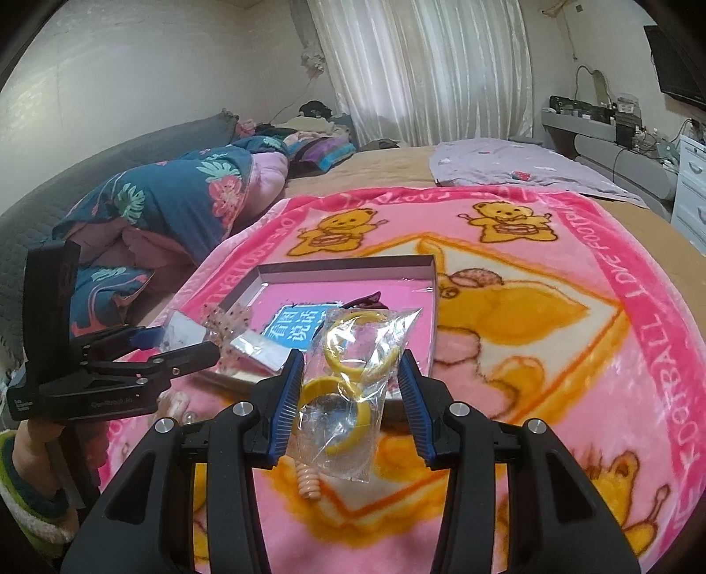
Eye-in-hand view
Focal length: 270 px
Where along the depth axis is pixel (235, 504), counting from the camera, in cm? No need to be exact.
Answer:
around 4 centimetres
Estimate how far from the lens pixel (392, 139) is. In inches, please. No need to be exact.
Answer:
around 95 inches
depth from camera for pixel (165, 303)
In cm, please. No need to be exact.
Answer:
around 55 centimetres
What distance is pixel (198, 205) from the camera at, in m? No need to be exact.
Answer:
around 0.54 metres
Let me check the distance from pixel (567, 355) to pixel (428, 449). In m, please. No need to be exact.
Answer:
around 0.26 metres
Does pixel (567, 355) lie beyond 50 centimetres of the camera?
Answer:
no
